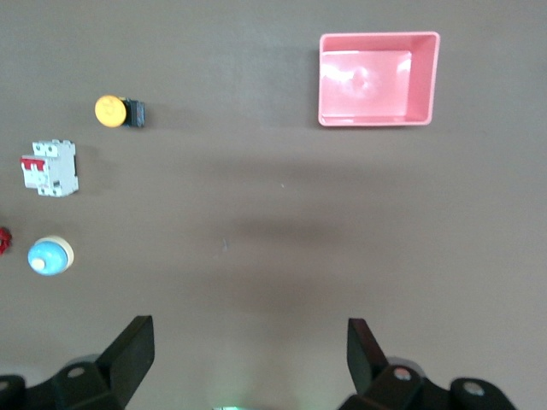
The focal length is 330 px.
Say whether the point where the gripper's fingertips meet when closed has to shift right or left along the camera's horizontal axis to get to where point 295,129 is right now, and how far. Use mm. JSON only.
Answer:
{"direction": "right", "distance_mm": 40}

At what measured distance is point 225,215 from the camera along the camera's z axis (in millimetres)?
540

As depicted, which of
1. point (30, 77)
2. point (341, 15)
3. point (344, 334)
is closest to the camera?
point (341, 15)

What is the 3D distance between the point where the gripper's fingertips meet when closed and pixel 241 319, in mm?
456

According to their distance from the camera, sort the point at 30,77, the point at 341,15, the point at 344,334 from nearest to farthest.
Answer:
the point at 341,15 → the point at 30,77 → the point at 344,334

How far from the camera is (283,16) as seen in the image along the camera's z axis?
456 mm

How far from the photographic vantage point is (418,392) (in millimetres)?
98

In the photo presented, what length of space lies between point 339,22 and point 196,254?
0.419 metres

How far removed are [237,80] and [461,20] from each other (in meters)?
0.322

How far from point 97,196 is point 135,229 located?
0.262 ft

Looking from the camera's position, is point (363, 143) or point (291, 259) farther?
point (291, 259)

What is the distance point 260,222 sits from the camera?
541mm

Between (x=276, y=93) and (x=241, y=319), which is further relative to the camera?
(x=241, y=319)

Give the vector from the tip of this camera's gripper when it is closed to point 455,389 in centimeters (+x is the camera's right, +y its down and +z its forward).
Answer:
(6.4, -0.6, -6.7)

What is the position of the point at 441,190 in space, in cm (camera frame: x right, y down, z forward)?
(26.1, -2.4, 51.9)

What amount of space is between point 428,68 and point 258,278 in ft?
1.328

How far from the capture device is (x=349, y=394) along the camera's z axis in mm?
634

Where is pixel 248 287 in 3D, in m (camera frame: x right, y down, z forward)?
(-0.048, 0.141, 0.575)

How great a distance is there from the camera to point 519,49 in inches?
18.10

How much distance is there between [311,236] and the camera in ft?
1.791

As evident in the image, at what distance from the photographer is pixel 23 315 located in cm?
60.5

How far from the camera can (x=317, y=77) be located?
0.477 m

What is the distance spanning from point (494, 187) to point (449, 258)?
0.133 metres

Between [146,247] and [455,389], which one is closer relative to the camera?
[455,389]

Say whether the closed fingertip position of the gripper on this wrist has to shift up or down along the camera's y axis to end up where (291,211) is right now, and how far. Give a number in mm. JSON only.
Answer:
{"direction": "up", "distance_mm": 52}

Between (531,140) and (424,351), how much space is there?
0.398 m

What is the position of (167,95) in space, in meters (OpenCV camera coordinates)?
(-0.160, -0.165, 0.489)
